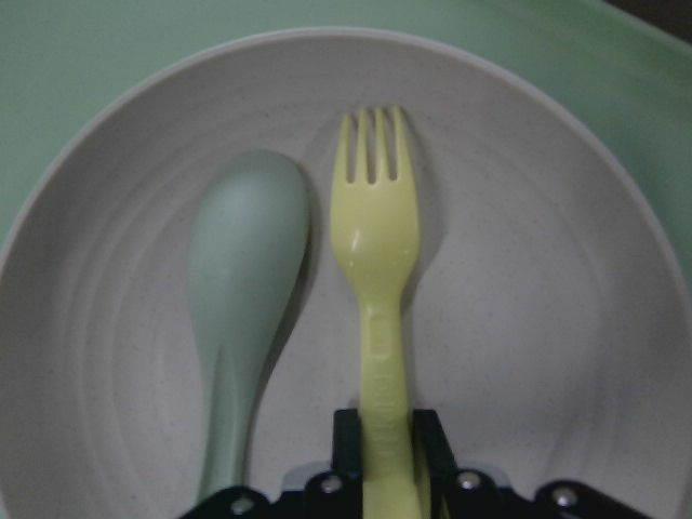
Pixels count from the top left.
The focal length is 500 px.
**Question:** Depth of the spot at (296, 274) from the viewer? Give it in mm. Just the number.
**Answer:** 155

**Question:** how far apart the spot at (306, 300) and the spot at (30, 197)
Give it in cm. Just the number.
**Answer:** 8.5

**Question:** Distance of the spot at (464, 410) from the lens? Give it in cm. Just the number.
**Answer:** 15.8

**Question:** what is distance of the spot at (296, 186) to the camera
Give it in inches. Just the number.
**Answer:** 6.1

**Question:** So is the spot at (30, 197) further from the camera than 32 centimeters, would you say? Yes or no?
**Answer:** No.

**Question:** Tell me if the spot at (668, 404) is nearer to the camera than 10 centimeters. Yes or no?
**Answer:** No.

